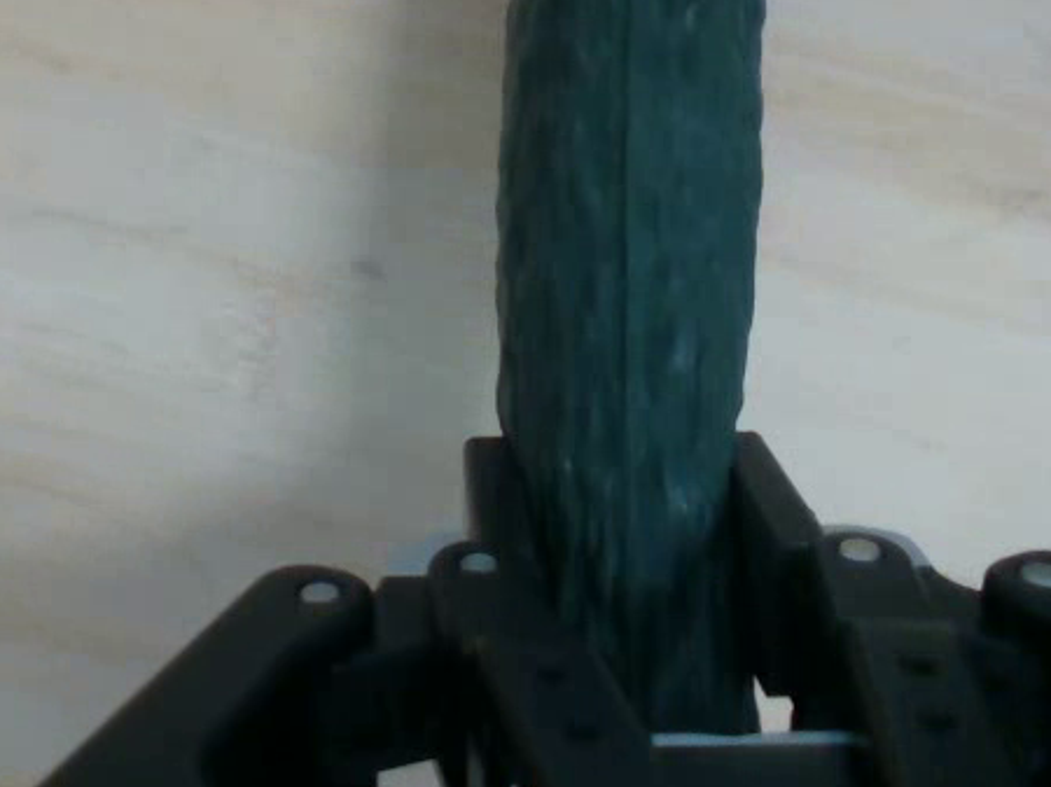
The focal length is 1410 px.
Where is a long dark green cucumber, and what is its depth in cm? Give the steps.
Location: (629, 202)
Opposite edges: (499, 258), (752, 263)
Apparent span = √((752 − 499)² + (263 − 258)²) = 253 px
Actual span ≈ 3.2 cm
Distance from the camera = focal length × actual span ÷ apparent span = 1410 × 3.2 ÷ 253 = 17.8 cm
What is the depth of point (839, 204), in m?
0.252
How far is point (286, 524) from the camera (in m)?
0.242
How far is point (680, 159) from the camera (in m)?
0.174
